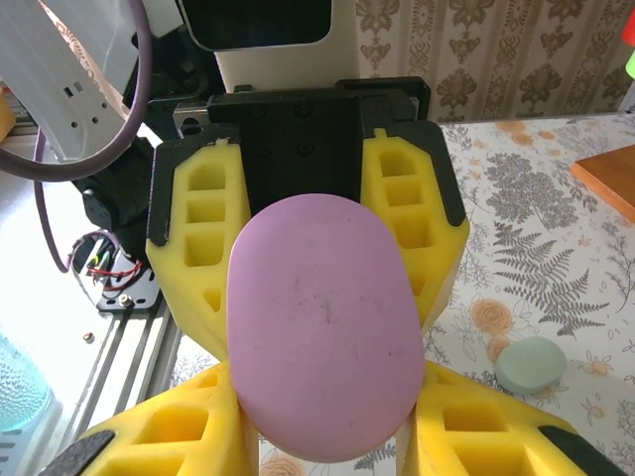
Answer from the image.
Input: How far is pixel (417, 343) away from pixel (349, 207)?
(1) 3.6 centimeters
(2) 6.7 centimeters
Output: (1) 3.6 centimeters
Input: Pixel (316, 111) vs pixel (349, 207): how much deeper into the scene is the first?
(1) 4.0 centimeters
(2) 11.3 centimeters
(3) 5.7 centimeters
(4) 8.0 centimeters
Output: (1) 4.0 centimeters
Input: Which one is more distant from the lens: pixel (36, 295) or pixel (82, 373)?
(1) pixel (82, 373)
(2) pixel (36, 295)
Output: (2) pixel (36, 295)
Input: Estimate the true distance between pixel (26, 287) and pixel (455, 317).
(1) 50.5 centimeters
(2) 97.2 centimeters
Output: (1) 50.5 centimeters
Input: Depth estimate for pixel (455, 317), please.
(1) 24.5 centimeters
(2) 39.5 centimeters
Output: (2) 39.5 centimeters
